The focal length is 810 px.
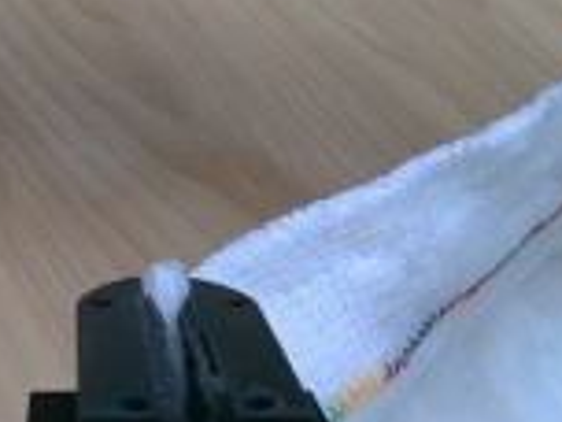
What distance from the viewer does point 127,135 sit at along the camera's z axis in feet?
0.84

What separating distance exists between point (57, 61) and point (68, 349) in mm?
115

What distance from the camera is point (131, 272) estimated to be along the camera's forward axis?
221 millimetres

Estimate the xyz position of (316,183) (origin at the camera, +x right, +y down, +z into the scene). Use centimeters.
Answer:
(1.0, -0.8, 27.0)

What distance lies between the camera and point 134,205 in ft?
0.78

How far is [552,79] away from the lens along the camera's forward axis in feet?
1.16

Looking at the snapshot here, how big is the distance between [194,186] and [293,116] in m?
0.05

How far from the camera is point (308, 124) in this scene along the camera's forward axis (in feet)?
0.95

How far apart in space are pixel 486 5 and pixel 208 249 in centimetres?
20.1

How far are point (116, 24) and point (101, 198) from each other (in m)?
0.09

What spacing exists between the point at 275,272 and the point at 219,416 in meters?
0.06

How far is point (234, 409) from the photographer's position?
77 mm

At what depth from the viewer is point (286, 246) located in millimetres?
134

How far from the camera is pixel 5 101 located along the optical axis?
25.1 cm

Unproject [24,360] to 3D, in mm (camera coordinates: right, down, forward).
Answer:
(-64, 37, 191)

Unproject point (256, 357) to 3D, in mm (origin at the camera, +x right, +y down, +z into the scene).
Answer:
(-3, 16, 88)

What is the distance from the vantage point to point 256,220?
9.87 inches
